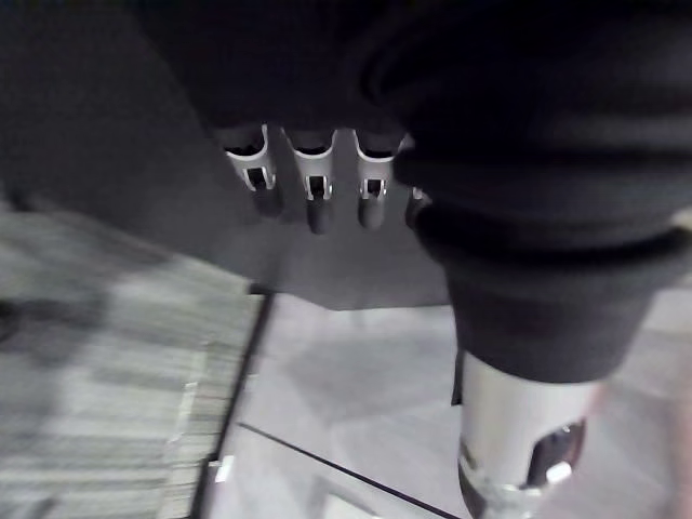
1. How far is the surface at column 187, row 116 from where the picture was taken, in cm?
Roughly 19.9 cm
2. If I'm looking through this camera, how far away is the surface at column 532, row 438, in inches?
Roughly 3.7 in
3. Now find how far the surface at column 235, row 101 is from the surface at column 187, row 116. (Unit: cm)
Roughly 15.3 cm
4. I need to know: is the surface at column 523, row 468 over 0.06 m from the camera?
Yep
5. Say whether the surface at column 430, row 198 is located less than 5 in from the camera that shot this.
Yep
